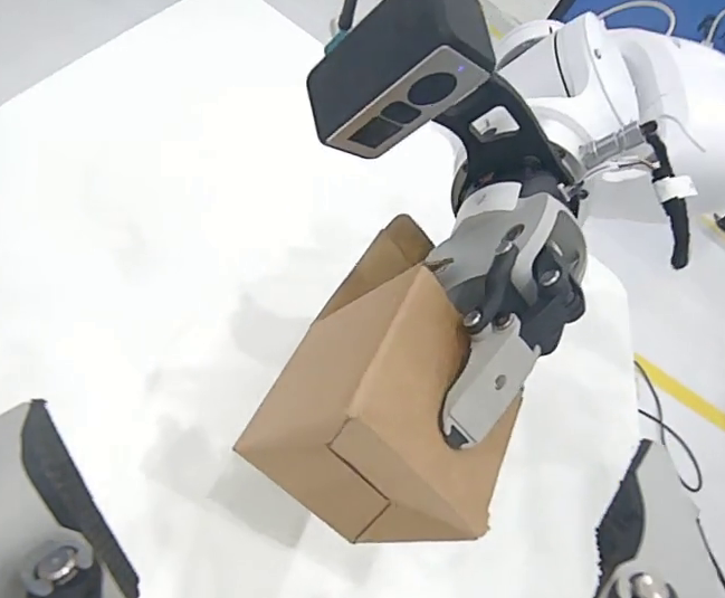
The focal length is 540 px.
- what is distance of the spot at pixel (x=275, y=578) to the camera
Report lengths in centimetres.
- The depth is 26.1 centimetres.
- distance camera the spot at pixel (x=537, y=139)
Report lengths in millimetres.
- Roughly 274 millimetres.
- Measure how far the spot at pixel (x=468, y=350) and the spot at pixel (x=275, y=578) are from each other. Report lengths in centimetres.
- ~16.0 centimetres
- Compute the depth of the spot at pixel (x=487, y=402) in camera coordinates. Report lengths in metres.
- 0.203 metres.
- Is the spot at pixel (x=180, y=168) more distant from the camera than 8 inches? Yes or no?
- Yes
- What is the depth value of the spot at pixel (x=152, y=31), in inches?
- Roughly 20.1 inches.
